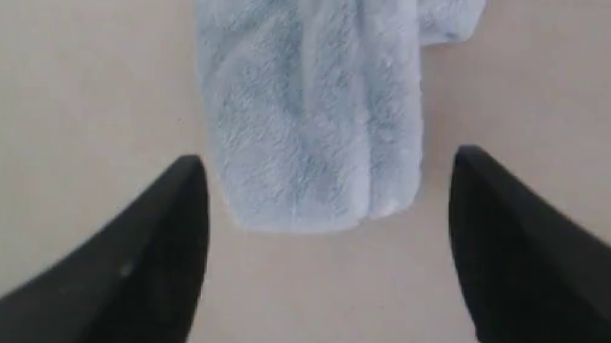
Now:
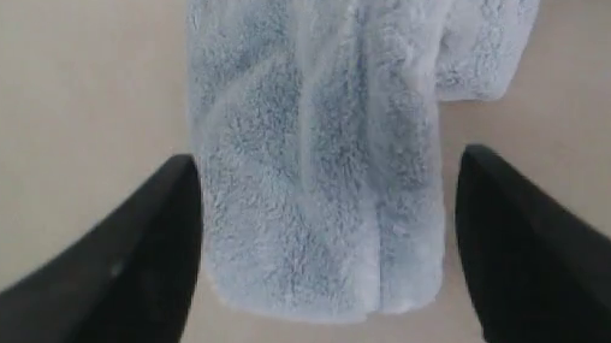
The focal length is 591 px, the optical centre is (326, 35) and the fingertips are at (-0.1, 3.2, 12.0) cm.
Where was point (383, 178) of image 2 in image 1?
[374, 94]
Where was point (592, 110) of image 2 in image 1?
[546, 44]
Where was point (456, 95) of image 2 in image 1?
[431, 37]
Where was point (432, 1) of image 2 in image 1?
out of view
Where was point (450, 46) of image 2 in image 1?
out of view
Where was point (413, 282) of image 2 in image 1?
[397, 182]
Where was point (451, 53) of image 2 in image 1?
out of view
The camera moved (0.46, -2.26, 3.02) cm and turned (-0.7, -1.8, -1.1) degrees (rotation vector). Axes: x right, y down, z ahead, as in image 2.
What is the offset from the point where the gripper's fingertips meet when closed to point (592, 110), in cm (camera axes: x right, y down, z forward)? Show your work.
Same point in image 1: (546, 44)
Lens distortion: small
Corrected for the turn = (546, 44) rotated by (0.7, 1.8, 1.1) degrees = (567, 41)
Shift in y = 41 − 110 = -69 px
Pixels from centre = 41 − 35 = 6 px
Depth = (focal length × move down − pixels from centre × move ahead) / shift = (591 × (-2.26) − 6 × 3.02) / (-69) = (-1335.66 − 18.12) / (-69) = -1353.78 / (-69) = 19.6 cm
Right of the camera = (x − centre x) × depth / focal length = (592 − 326) × 19.6 / 591 = 8.8 cm
Down from the camera = (y − centre y) × depth / focal length = (110 − 35) × 19.6 / 591 = 2.5 cm
Offset = (right, down, depth) − fingertips = (8.8, 2.5, 19.6) − (-0.1, 3.2, 12.0) = (8.9, -0.7, 7.6) cm
Is that point where the fingertips would close? no
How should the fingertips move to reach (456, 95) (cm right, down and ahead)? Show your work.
Same point in image 1: (431, 37)
Lens distortion: small
Corrected for the turn = (431, 37) rotated by (0.7, 1.8, 1.1) degrees = (450, 32)
Shift in y = 32 − 95 = -63 px
Pixels from centre = 32 − 35 = -3 px
Depth = (focal length × move down − pixels from centre × move ahead) / shift = (591 × (-2.26) − (-3) × 3.02) / (-63) = (-1335.66 − (-9.06)) / (-63) = -1326.6 / (-63) = 21.1 cm
Right of the camera = (x − centre x) × depth / focal length = (456 − 326) × 21.1 / 591 = 4.6 cm
Down from the camera = (y − centre y) × depth / focal length = (95 − 35) × 21.1 / 591 = 2.1 cm
Offset = (right, down, depth) − fingertips = (4.6, 2.1, 21.1) − (-0.1, 3.2, 12.0) = (4.7, -1.1, 9.1) cm
Is that point where the fingertips would close? no
